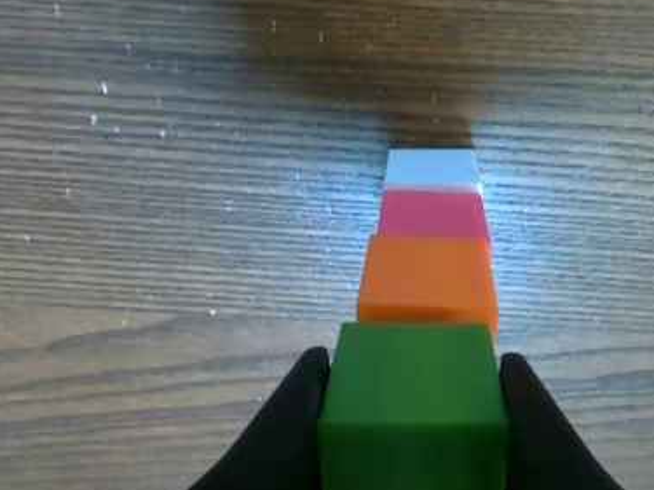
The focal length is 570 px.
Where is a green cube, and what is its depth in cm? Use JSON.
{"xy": [412, 422], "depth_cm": 7.8}
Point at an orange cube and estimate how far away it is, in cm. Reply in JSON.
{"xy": [428, 272], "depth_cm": 11.1}
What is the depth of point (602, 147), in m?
0.171
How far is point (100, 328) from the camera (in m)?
0.202
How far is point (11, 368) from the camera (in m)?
0.210
